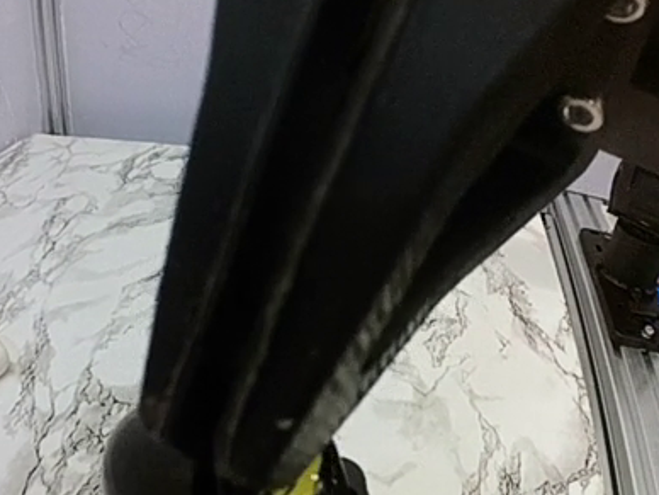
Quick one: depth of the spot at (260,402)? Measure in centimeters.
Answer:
4.9 centimeters.
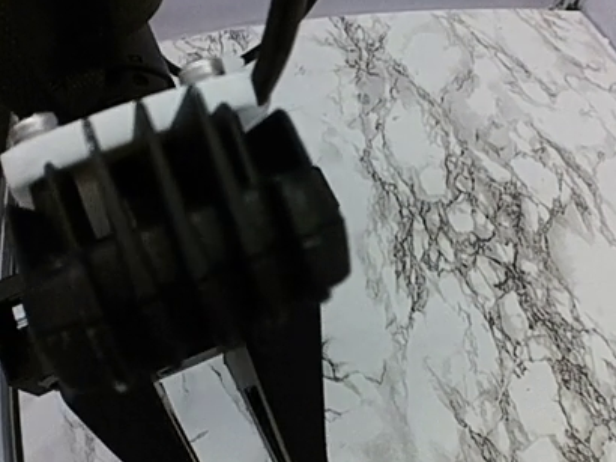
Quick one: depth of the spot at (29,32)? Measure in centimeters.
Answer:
11.4 centimeters.
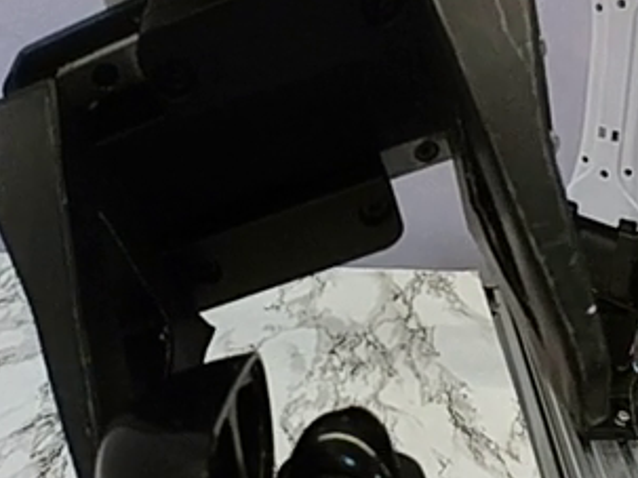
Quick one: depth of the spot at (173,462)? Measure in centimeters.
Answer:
6.8 centimeters.
